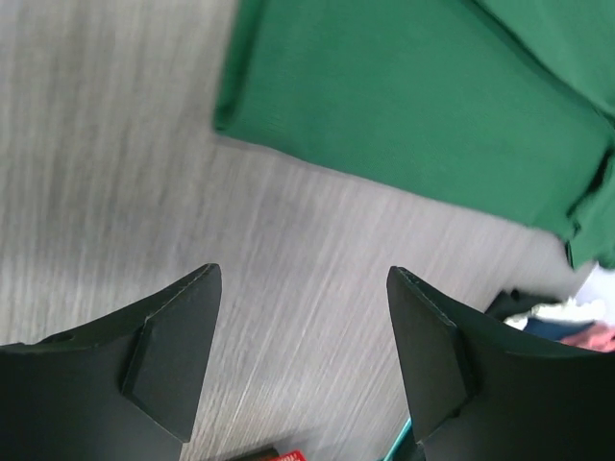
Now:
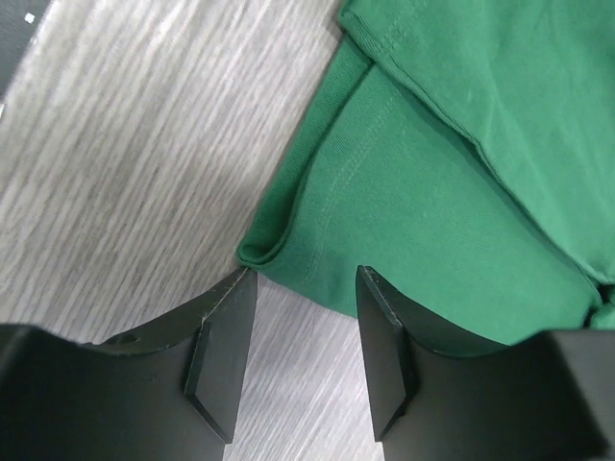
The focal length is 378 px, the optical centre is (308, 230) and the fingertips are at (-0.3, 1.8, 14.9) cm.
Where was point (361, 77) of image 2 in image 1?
out of view
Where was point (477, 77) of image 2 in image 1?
out of view
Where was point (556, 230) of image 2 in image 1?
[561, 63]
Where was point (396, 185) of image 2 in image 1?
[366, 27]
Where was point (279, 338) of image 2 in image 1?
[274, 198]
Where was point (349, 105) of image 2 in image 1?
out of view
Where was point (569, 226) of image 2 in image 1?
[578, 58]
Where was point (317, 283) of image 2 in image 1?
[297, 139]
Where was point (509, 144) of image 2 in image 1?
out of view
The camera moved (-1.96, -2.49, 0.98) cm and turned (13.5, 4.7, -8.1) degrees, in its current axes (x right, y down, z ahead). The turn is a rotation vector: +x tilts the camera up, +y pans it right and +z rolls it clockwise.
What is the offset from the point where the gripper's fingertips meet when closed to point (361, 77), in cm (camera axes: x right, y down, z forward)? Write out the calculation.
Match in image 1: out of view, so can't triangulate
Estimated depth ≈ 14.4 cm
Right of the camera = (x − centre x) × depth / focal length = (361 − 308) × 14.4 / 378 = 2.0 cm
Down from the camera = (y − centre y) × depth / focal length = (77 − 230) × 14.4 / 378 = -5.8 cm
From the fingertips = (right, down, depth) − fingertips = (2.0, -5.8, 14.4) − (-0.3, 1.8, 14.9) = (2.3, -7.6, -0.5) cm
Is that point where the fingertips would close? no
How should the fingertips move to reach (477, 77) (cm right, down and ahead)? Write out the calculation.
Match in image 1: out of view, so can't triangulate
Estimated depth ≈ 16.7 cm
Right of the camera = (x − centre x) × depth / focal length = (477 − 308) × 16.7 / 378 = 7.5 cm
Down from the camera = (y − centre y) × depth / focal length = (77 − 230) × 16.7 / 378 = -6.8 cm
From the fingertips = (right, down, depth) − fingertips = (7.5, -6.8, 16.7) − (-0.3, 1.8, 14.9) = (7.8, -8.6, 1.8) cm
Is that point where the fingertips would close? no
